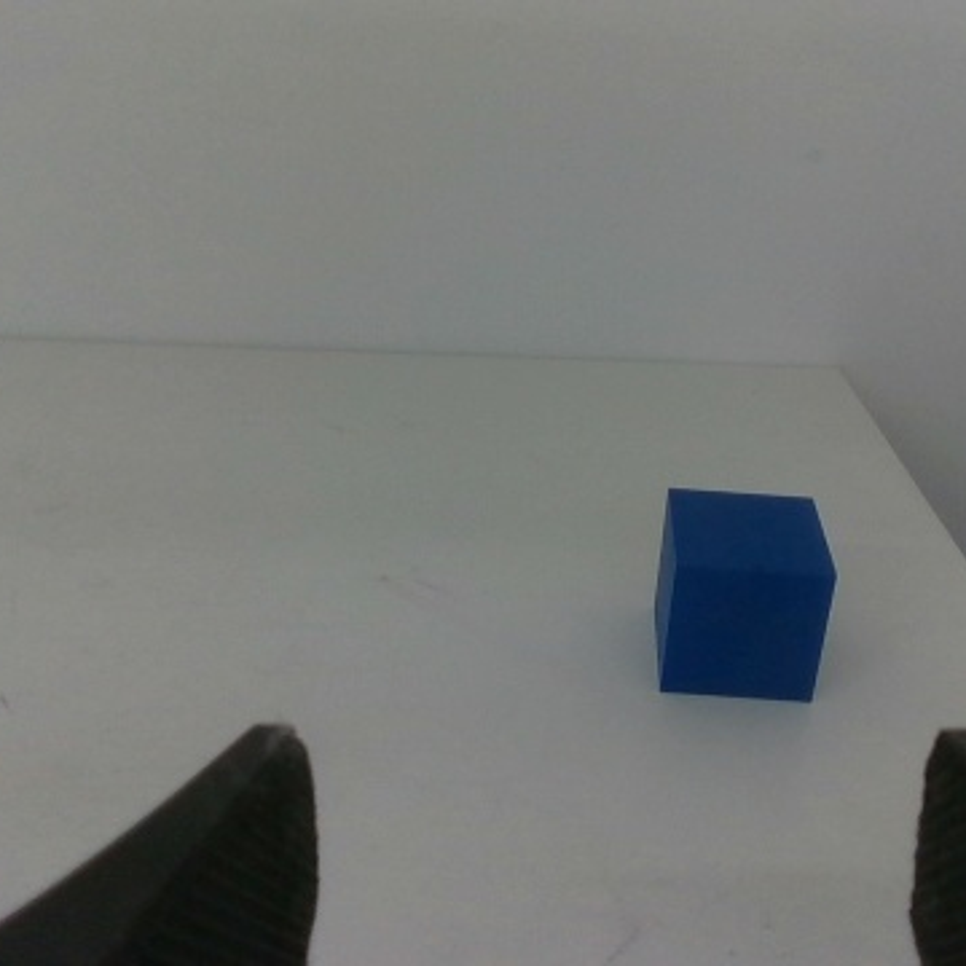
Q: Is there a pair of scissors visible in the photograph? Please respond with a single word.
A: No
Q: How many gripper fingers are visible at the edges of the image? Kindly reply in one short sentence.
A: Two gripper fingers are visible.
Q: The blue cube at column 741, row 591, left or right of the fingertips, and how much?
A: right 49 millimetres
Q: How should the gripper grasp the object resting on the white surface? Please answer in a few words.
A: Grip two opposite sides evenly.
